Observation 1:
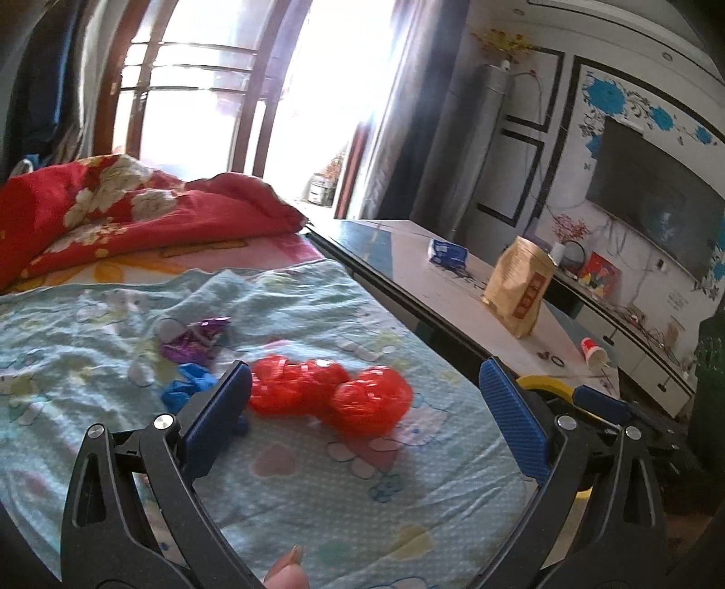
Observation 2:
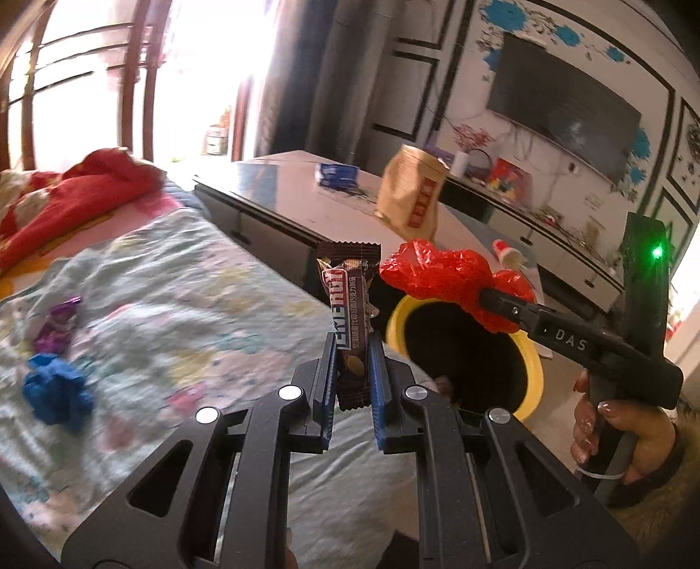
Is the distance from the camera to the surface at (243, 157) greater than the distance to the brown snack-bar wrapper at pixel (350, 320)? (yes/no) Yes
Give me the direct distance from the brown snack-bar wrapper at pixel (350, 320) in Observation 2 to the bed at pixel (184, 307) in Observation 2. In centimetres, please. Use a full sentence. In the real scene, the brown snack-bar wrapper at pixel (350, 320) in Observation 2 and the bed at pixel (184, 307) in Observation 2 are separated by 21.1 centimeters, point to point.
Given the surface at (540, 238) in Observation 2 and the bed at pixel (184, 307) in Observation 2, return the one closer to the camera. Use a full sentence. Of the two, the surface at (540, 238) in Observation 2 and the bed at pixel (184, 307) in Observation 2, the one nearest the camera is the bed at pixel (184, 307) in Observation 2.
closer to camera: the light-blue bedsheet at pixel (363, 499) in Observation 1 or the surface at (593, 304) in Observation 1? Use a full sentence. Between the surface at (593, 304) in Observation 1 and the light-blue bedsheet at pixel (363, 499) in Observation 1, the nearer to the camera turns out to be the light-blue bedsheet at pixel (363, 499) in Observation 1.
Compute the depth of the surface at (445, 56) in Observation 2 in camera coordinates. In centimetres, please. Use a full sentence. Judging by eye, the surface at (445, 56) in Observation 2 is 153.2 centimeters from the camera.
